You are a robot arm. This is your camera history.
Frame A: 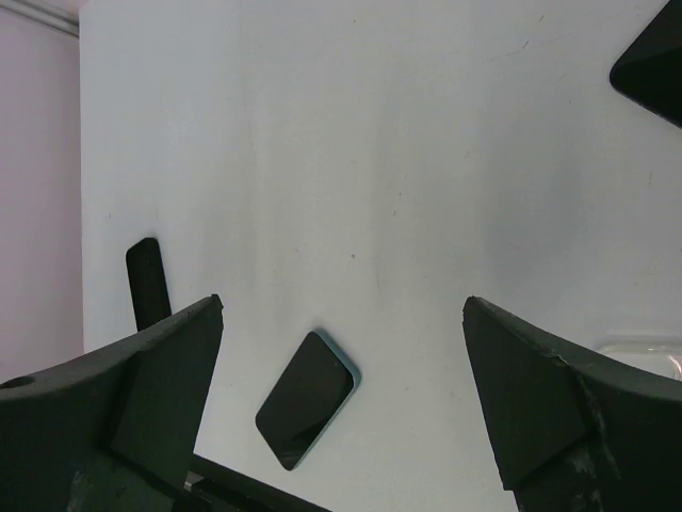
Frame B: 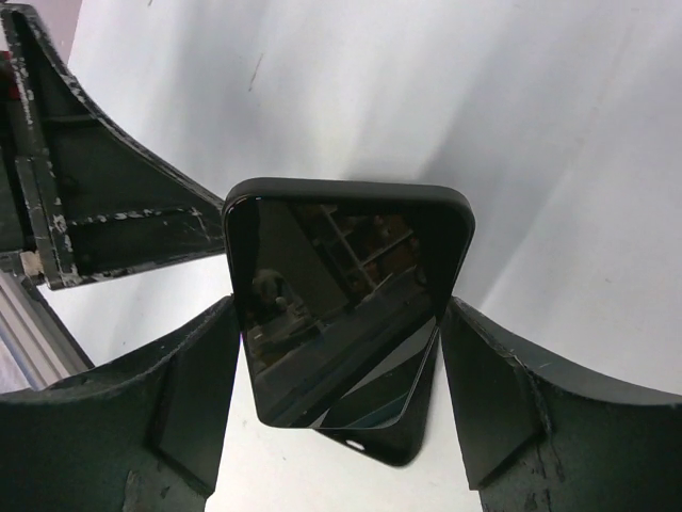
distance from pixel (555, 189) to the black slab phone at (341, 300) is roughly 117 mm
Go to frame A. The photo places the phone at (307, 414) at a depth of 408 mm.
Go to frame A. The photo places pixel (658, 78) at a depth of 245 mm.
